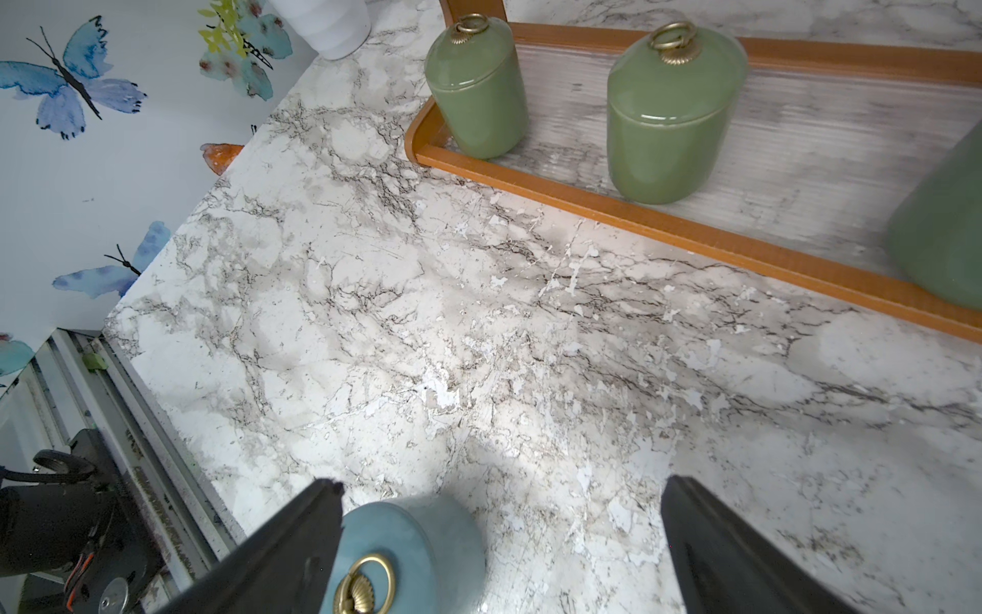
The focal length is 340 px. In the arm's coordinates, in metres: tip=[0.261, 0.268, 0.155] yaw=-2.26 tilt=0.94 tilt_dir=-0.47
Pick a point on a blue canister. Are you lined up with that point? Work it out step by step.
Blue canister: at (410, 544)
Spot straight below the gripper: (566, 491)
Offset right in the picture ≈ -0.066 m
Offset up in the picture ≈ -0.021 m
Picture right, in the arm's axes = (cos(yaw), sin(yaw)) = (cos(-2.26), sin(-2.26)) = (-0.636, -0.772)
Picture up, in the arm's axes = (-sin(yaw), cos(yaw)) = (0.772, -0.636)
Move = offset right × picture right + offset up × picture up = -0.066 × (-0.636, -0.772) + (-0.021) × (0.772, -0.636) = (0.026, 0.064) m
New position = tip + move = (0.261, 0.268) + (0.026, 0.064) = (0.287, 0.332) m
Distance to move = √(0.026² + 0.064²) = 0.069 m
Lined up (within 0.02 m)? 0.069 ≥ 0.02, so no
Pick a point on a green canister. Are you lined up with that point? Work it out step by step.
Green canister: at (472, 58)
Spot straight below the gripper: (566, 491)
Offset right in the picture ≈ -0.035 m
Offset up in the picture ≈ 0.266 m
Picture right, in the arm's axes = (cos(yaw), sin(yaw)) = (cos(-2.26), sin(-2.26)) = (-0.636, -0.772)
Picture up, in the arm's axes = (-sin(yaw), cos(yaw)) = (0.772, -0.636)
Move = offset right × picture right + offset up × picture up = -0.035 × (-0.636, -0.772) + 0.266 × (0.772, -0.636) = (0.228, -0.142) m
New position = tip + move = (0.261, 0.268) + (0.228, -0.142) = (0.489, 0.126) m
Distance to move = √(0.228² + (-0.142)²) = 0.269 m
Lined up (within 0.02 m)? 0.269 ≥ 0.02, so no
